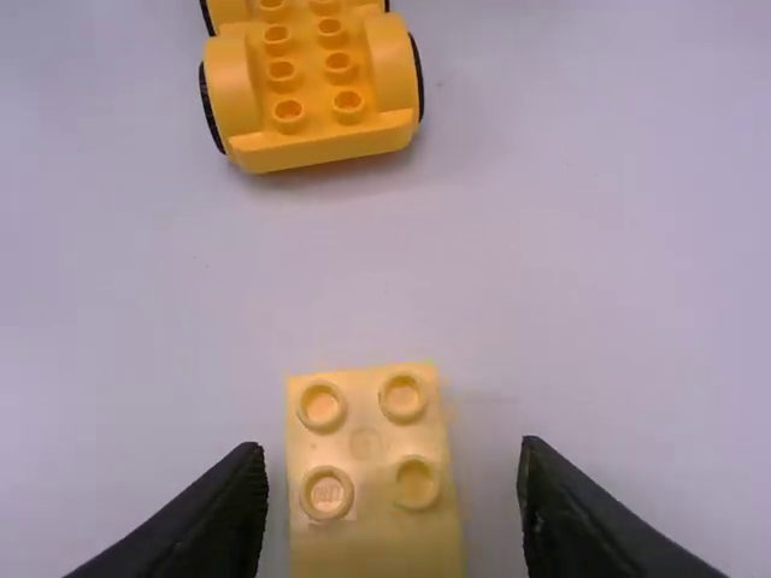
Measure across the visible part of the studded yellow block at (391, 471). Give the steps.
Actual size ~ 3.0 cm
Edges: (288, 475), (450, 470)
Apparent size = sqrt((450 - 288)**2 + (475 - 470)**2) = 162 px
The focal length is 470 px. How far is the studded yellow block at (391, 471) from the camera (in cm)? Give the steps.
Distance from the camera = focal length * actual size / apparent size = 470 * 3.0 / 162 = 8.7 cm
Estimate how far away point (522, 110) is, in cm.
15.5
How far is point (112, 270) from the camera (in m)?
0.13
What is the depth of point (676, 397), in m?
0.11
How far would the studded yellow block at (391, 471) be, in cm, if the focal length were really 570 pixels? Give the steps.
Distance from the camera = focal length * actual size / apparent size = 570 * 3.0 / 162 = 10.6 cm
